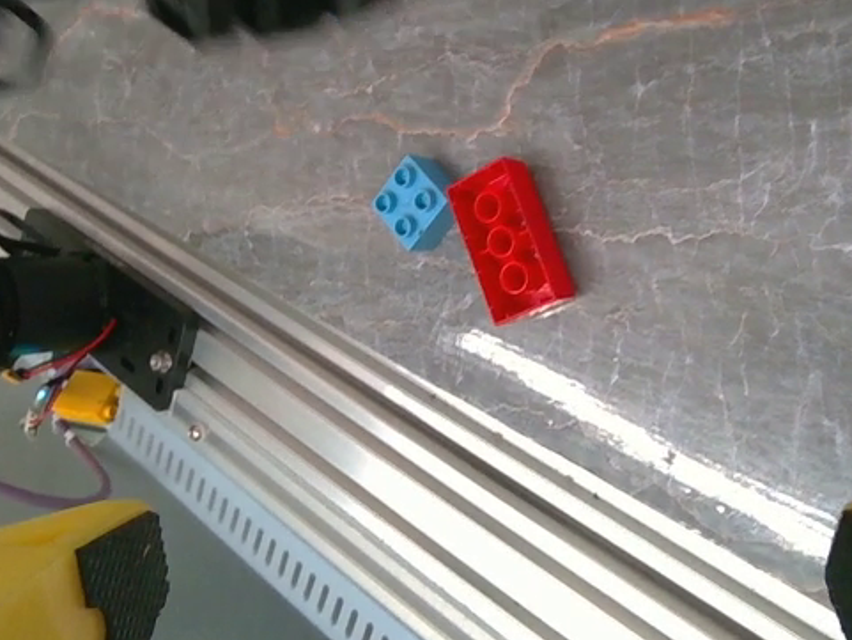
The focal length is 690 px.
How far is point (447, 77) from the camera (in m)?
0.326
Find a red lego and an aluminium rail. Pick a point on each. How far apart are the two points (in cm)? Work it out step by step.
Red lego: pixel (498, 210), depth ≈ 29.8 cm
Aluminium rail: pixel (546, 587), depth ≈ 30.8 cm
Offset across the image ≈ 16.9 cm
Depth offset = 30.8 − 29.8 = 1.0 cm
Total distance = √(offset across the image² + depth offset²) = √(16.9² + 1.0²) = 16.9 cm
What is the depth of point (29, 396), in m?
0.541
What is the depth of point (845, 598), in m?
0.090
